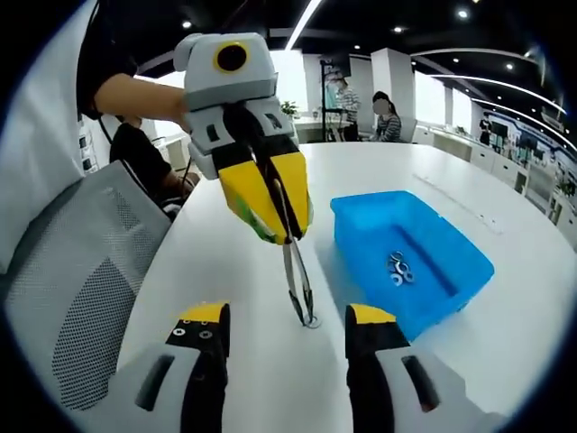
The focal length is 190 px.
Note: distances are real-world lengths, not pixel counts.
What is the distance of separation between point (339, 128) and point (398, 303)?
247.1cm

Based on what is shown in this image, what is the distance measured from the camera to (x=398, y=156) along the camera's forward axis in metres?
0.59

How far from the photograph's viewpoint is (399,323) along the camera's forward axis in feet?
0.33

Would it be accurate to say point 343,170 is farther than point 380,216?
Yes

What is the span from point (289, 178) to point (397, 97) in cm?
458.8

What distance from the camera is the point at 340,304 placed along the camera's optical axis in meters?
0.16

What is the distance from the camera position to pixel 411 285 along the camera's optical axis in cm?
15.7

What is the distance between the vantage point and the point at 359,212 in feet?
0.72

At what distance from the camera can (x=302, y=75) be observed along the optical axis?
3470 mm

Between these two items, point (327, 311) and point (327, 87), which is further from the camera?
point (327, 87)

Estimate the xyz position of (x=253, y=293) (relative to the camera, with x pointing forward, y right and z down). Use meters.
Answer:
(0.175, -0.035, 0.071)

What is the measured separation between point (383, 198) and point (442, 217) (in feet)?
0.27

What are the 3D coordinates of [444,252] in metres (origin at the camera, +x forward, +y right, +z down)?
(0.160, 0.174, 0.035)

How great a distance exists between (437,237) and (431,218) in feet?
0.08

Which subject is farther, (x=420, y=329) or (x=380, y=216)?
(x=380, y=216)

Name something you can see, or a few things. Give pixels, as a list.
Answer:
- tweezers [295,276]

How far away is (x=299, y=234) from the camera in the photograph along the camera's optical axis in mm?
88

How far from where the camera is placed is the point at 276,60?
126.14 inches
